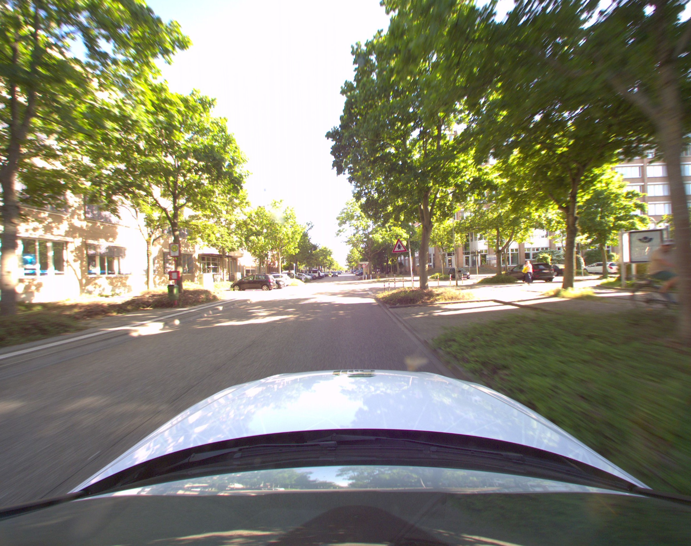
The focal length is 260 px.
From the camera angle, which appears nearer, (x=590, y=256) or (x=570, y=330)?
(x=570, y=330)

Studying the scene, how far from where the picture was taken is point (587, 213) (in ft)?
69.4

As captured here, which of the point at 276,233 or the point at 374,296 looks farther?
the point at 276,233

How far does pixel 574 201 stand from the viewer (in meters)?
9.58

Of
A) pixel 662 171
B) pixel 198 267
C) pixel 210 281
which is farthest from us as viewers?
pixel 198 267

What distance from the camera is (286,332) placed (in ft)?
21.5

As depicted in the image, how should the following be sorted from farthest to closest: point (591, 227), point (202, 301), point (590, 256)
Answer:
point (590, 256) → point (591, 227) → point (202, 301)

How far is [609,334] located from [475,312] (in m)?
4.80

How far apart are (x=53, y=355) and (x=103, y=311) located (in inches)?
228

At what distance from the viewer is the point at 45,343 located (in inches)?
238

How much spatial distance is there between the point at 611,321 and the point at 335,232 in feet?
119

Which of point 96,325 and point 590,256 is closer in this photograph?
point 96,325

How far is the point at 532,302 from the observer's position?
8.93m

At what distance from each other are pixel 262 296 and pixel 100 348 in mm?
11812

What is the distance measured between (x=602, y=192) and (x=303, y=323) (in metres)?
25.3

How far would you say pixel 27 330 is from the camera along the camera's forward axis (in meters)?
6.37

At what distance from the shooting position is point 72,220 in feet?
57.3

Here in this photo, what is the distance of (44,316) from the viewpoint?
22.6 feet

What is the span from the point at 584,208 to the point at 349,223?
29.7m

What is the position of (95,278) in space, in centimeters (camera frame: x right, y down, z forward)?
(-1863, 52, 1894)

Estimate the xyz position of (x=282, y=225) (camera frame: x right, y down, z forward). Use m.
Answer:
(-8.08, -5.37, 30.74)

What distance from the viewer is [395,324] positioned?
7.35 meters

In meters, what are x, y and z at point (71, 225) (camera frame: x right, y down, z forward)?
(-18.80, -3.04, 17.43)
